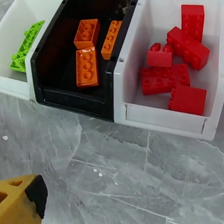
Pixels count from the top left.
Q1. Say whether the arm needs to shift left or right to align with the black bin near [75, 49].
[A] left
[B] right
A1. A

Q2. How far in front of the end effector tip, along its axis, is the black bin near [75, 49]?
[A] 41.5 cm
[B] 28.8 cm
A2. B

